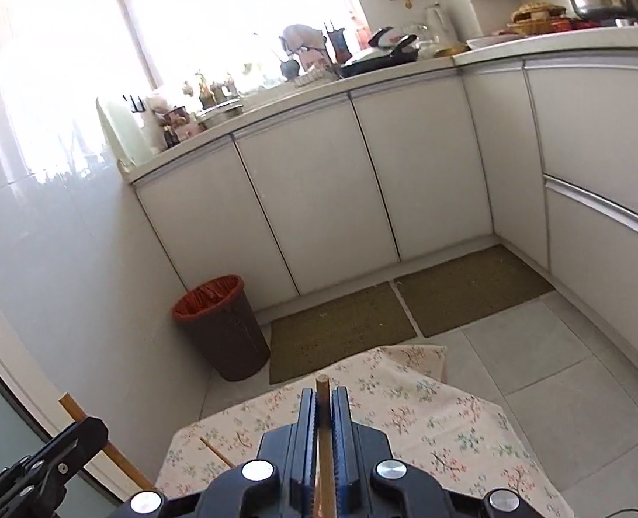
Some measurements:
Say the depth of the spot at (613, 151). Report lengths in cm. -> 52.9 centimeters
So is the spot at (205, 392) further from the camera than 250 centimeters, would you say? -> no
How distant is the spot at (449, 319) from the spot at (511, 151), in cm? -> 57.5 centimeters
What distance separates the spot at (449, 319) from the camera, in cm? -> 109.0 centimeters
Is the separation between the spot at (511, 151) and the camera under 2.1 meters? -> yes
